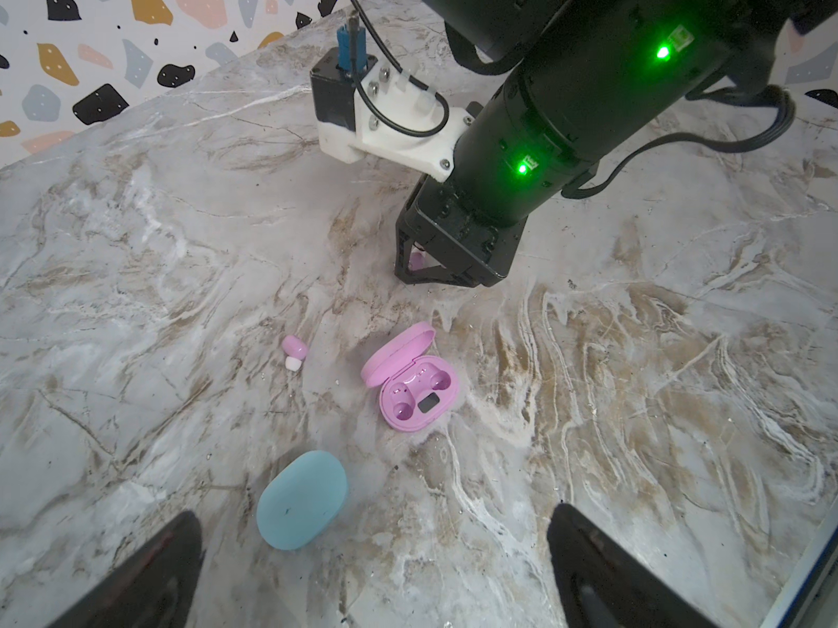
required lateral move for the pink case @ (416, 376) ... right
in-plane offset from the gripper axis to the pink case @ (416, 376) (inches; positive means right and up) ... (1.3, -2.0)
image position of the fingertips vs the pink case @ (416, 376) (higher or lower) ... lower
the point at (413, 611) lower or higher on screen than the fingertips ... lower
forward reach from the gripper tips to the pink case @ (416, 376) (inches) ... 5.8
